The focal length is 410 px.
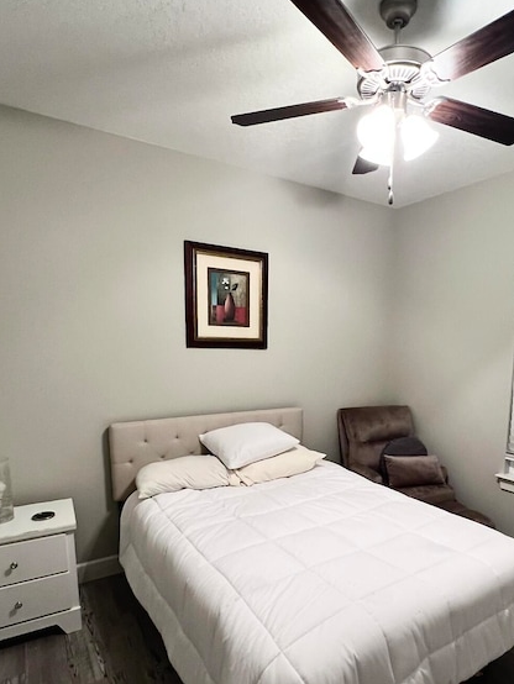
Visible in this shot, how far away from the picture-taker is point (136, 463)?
262cm

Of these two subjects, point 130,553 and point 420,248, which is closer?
point 130,553

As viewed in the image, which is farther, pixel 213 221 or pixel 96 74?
pixel 213 221

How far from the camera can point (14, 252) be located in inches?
97.8

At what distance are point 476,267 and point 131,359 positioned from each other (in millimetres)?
2528

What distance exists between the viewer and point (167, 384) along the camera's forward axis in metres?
2.84

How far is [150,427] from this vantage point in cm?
268

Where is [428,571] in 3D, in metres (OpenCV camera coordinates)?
(0.63, 0.85, 1.35)

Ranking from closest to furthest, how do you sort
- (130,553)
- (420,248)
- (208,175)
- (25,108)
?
(130,553) → (25,108) → (208,175) → (420,248)

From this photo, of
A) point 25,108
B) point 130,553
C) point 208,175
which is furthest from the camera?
point 208,175

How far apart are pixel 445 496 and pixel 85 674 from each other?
7.79 ft

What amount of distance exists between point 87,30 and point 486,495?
11.3ft

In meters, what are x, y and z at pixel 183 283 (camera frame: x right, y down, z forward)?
(-0.46, -0.34, 2.89)

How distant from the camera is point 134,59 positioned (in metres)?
2.03

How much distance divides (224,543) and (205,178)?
7.55 ft

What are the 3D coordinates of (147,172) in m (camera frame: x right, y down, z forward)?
(-0.63, -0.98, 2.82)

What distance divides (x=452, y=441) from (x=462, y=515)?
791mm

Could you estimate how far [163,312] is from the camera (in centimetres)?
283

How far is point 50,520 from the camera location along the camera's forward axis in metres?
2.16

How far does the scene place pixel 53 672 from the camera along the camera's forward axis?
180 centimetres

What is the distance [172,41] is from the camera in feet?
6.23

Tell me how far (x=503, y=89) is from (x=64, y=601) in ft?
10.7
